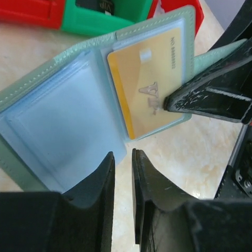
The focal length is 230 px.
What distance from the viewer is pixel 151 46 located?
15.2 cm

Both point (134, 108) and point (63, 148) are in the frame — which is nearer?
point (63, 148)

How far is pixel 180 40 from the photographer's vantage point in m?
0.158

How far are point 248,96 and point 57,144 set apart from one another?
0.555 feet

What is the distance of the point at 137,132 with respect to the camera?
0.636 feet

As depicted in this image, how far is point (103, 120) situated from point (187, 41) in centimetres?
8.3

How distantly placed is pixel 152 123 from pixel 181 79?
0.044 metres

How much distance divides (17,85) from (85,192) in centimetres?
6.9

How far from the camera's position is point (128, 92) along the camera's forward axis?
167mm

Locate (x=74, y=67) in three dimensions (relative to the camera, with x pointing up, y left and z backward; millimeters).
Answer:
(33, 30, -130)

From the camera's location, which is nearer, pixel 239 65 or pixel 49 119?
pixel 49 119

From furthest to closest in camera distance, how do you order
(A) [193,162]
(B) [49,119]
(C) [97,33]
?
(A) [193,162]
(C) [97,33]
(B) [49,119]

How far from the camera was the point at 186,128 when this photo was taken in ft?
1.320

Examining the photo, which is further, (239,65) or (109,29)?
(109,29)

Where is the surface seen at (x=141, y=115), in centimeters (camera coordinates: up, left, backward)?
(0.9, -1.3, -18.5)

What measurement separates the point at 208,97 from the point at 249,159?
0.342 m

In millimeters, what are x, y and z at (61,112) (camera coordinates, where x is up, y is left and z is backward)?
(8, 38, -133)

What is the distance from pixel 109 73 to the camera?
15.1cm

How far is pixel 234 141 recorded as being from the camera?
1.574ft

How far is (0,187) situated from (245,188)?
0.422 meters

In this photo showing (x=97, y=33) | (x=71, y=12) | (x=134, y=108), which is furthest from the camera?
(x=97, y=33)

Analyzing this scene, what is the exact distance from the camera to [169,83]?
0.179 metres

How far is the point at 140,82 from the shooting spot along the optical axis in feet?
0.546
